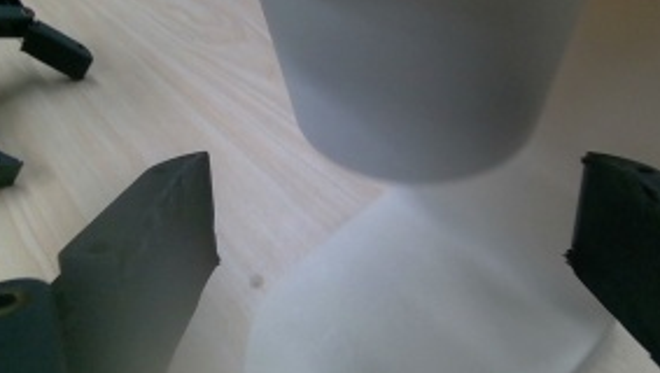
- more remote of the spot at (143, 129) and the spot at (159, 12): spot at (159, 12)
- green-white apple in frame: Nope
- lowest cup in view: Yep
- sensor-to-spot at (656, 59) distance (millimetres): 114
